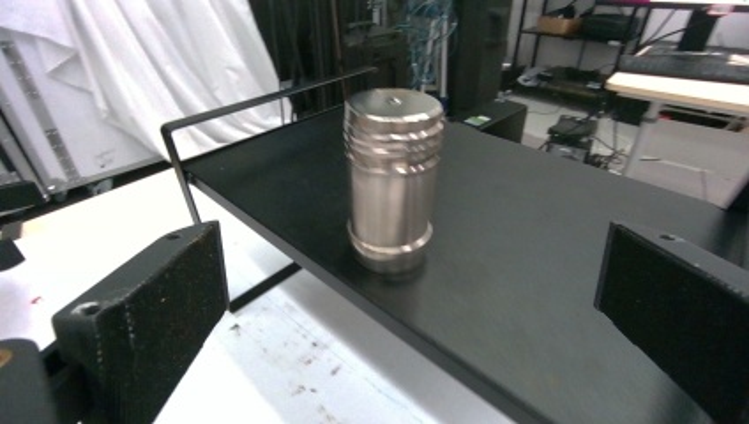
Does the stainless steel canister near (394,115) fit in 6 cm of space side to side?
yes
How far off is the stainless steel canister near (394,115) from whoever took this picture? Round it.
approximately 15 cm
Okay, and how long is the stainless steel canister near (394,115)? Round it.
approximately 9 cm
